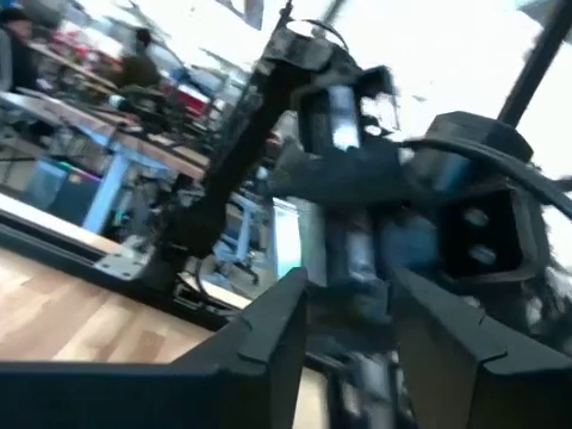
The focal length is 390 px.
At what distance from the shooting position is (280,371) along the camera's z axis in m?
0.064

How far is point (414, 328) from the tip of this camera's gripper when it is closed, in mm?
27

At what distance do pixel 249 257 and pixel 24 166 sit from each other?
1863mm

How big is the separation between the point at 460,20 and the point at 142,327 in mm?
3515

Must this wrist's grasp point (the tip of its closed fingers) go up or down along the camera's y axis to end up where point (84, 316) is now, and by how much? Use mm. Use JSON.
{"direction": "down", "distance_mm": 100}

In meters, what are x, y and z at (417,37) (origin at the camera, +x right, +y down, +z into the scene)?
(1.118, -1.500, 3.183)

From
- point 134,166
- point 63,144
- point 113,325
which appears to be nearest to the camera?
point 113,325

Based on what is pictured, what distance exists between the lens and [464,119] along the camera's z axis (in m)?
0.244

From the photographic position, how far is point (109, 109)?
7.212 ft

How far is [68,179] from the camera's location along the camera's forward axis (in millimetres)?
2231

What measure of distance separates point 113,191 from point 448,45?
2813 millimetres

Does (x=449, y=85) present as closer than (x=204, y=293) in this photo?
No

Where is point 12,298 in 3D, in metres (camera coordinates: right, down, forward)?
(-0.296, 0.092, 0.442)

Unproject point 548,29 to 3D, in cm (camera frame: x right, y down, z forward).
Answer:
(40.3, -28.5, 55.6)

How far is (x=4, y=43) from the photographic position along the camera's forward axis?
350.5 cm

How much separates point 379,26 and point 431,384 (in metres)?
3.631

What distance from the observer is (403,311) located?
90 millimetres

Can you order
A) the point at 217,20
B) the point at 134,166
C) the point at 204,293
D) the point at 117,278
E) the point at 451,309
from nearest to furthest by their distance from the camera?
the point at 451,309, the point at 117,278, the point at 204,293, the point at 134,166, the point at 217,20

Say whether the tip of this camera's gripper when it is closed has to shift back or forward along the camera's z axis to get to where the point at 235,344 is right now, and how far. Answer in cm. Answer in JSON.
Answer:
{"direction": "back", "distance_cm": 4.5}

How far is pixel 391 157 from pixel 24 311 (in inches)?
17.14

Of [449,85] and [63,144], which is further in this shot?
[449,85]

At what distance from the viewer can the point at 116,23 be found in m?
3.791

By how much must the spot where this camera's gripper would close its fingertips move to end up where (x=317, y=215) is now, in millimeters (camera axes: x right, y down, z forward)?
(-7, -20, 38)

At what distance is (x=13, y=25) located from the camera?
3528mm

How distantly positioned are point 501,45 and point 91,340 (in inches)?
142.67

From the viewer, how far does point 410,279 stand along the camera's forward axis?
0.304 feet

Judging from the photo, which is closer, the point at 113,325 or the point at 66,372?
the point at 66,372
